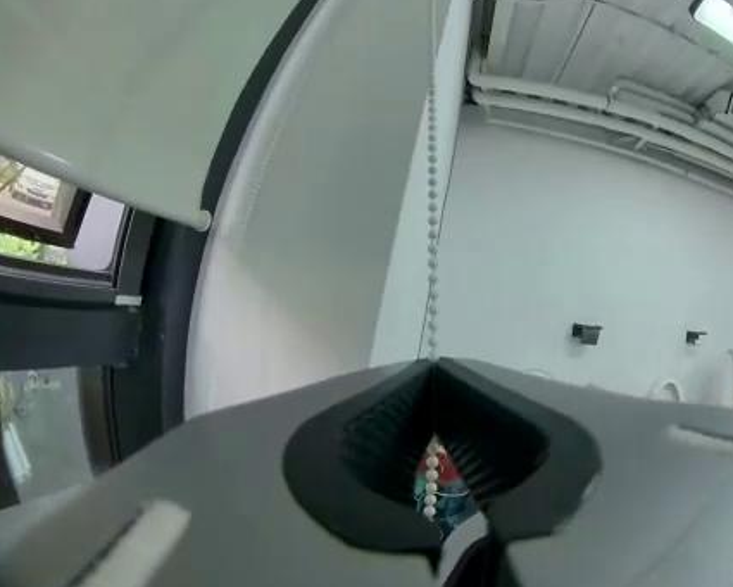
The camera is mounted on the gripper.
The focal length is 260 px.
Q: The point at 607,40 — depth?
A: Looks like 65.0 centimeters.
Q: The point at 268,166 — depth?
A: Looks like 28.2 centimeters.
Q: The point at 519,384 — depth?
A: Looks like 8.0 centimeters.
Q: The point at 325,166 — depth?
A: Looks like 25.8 centimeters.
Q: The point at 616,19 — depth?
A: Looks like 49.5 centimeters.
